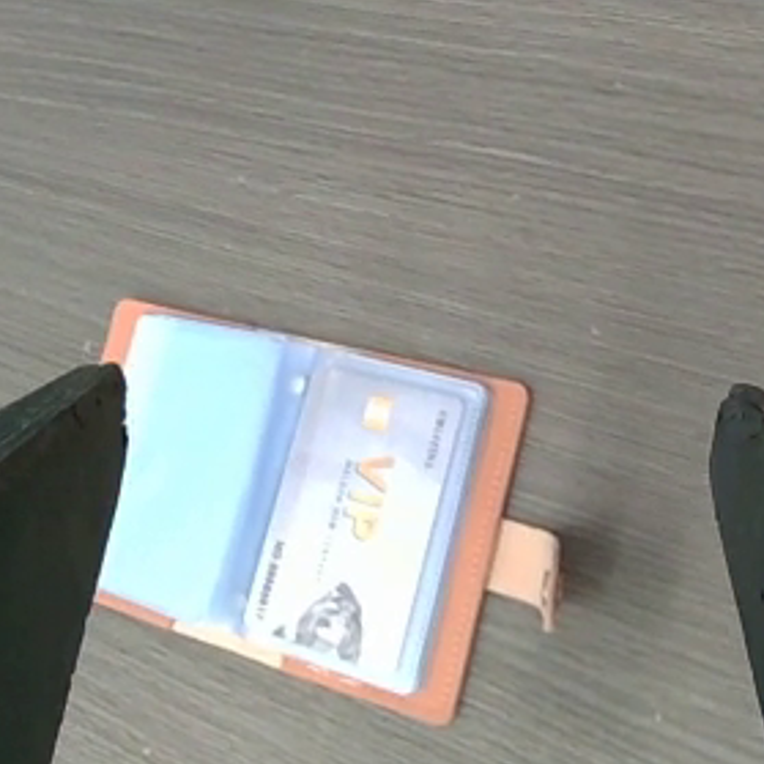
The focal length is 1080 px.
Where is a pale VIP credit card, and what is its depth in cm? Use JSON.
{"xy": [376, 442], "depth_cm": 33.9}
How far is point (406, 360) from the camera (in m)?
0.348
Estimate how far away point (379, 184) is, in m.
0.372
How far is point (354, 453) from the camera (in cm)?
34.1
